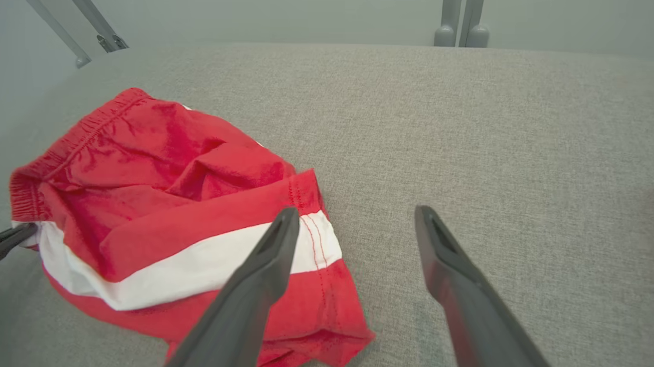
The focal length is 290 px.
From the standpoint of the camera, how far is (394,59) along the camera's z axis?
0.343m

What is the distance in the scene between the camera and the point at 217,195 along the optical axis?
0.737ft

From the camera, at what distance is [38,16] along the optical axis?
74.2cm

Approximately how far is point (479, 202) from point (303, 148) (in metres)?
0.156

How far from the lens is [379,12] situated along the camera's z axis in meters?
0.622

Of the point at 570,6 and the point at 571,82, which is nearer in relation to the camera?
the point at 571,82

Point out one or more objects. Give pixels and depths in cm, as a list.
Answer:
- red shorts (163, 175): 24.1 cm

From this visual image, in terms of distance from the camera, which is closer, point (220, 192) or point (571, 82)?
point (220, 192)

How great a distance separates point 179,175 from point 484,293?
0.236 metres

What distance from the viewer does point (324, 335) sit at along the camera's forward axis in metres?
0.155

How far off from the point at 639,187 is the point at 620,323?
10.7cm

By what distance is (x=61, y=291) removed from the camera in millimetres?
220

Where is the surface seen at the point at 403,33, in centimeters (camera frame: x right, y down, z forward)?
(17.0, -33.4, 64.2)

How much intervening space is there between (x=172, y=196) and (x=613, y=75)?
424 mm

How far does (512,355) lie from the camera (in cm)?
5.7

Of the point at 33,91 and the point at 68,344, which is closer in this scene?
the point at 68,344

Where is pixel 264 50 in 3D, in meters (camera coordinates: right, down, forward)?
(-0.087, -0.185, 0.413)

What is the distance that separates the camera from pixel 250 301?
71mm
